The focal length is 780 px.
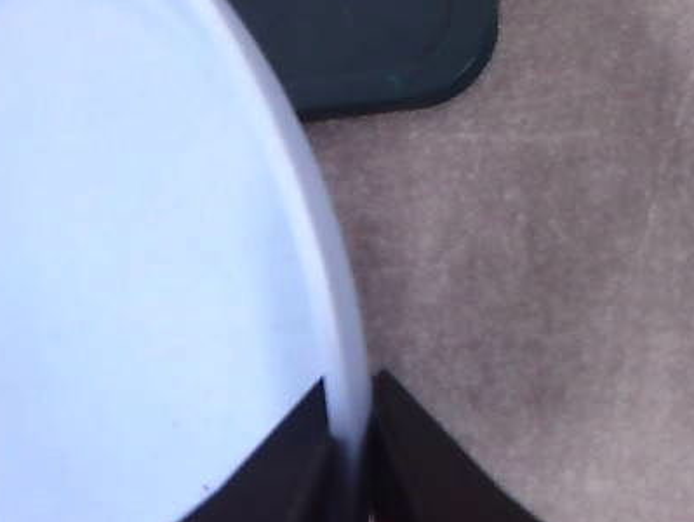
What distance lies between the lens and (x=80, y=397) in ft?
0.605

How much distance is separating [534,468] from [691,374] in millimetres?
47

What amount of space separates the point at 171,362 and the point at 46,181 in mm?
54

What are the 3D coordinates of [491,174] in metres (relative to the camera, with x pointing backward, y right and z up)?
(-0.230, 0.042, 0.025)

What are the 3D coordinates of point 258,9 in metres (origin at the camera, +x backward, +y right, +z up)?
(-0.267, -0.031, 0.087)

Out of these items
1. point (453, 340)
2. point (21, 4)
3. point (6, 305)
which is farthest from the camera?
point (453, 340)

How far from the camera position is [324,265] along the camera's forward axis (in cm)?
9.7

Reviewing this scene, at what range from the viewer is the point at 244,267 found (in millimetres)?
139

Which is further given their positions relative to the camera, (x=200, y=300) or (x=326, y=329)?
(x=200, y=300)

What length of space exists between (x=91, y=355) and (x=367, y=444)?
0.307 feet

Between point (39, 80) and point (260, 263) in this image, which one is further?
point (39, 80)

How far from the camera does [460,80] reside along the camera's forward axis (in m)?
0.233

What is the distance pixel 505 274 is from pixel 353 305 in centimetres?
13.0

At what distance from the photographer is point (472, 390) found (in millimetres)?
222

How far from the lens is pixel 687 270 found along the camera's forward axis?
20.3cm

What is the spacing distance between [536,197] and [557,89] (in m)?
0.033

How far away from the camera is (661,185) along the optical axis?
20.9 centimetres

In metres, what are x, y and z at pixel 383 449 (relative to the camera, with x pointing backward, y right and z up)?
(-0.099, 0.005, -0.023)

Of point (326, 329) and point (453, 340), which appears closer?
point (326, 329)

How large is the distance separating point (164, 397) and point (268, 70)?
0.282 feet

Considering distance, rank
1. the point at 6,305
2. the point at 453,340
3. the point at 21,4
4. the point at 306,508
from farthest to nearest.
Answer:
1. the point at 453,340
2. the point at 6,305
3. the point at 21,4
4. the point at 306,508

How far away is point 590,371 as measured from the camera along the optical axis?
210 millimetres

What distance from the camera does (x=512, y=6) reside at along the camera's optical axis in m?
0.235
